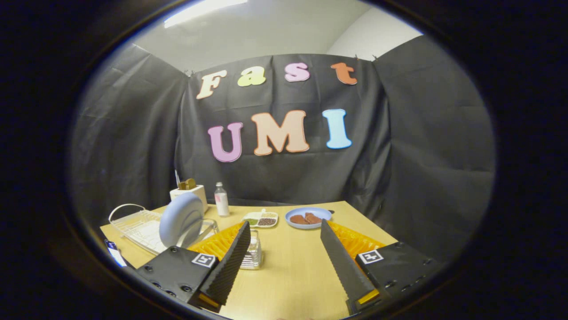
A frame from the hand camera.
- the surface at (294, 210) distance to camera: 67.9 centimetres
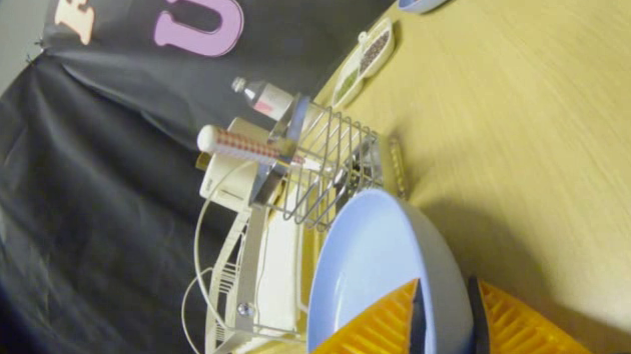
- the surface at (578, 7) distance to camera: 14.7 centimetres
